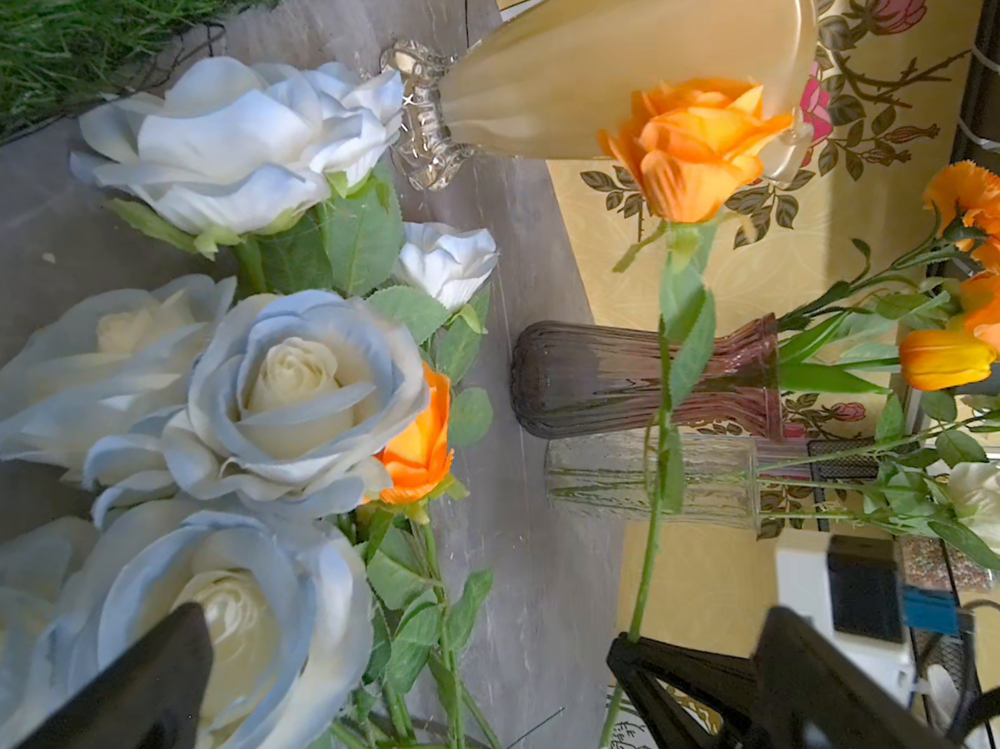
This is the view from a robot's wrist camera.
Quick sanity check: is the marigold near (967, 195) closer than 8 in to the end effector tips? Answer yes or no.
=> No.
